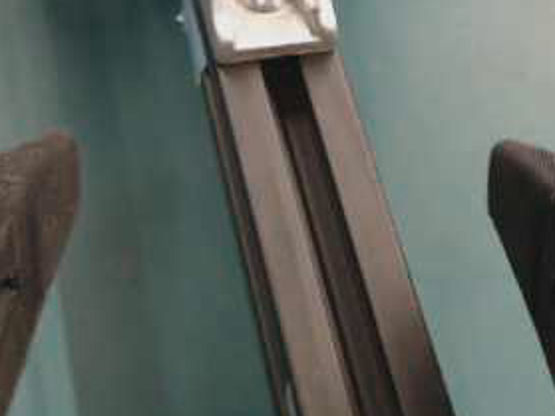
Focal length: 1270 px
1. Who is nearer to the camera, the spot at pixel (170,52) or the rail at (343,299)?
The rail at (343,299).
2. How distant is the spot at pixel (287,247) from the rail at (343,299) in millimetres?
10 mm.
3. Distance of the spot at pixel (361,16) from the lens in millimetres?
249 mm.
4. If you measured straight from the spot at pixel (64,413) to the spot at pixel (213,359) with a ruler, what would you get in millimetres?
25 mm.
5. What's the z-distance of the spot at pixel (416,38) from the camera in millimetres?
247 mm.
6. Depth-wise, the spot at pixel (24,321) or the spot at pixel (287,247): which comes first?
The spot at pixel (24,321).
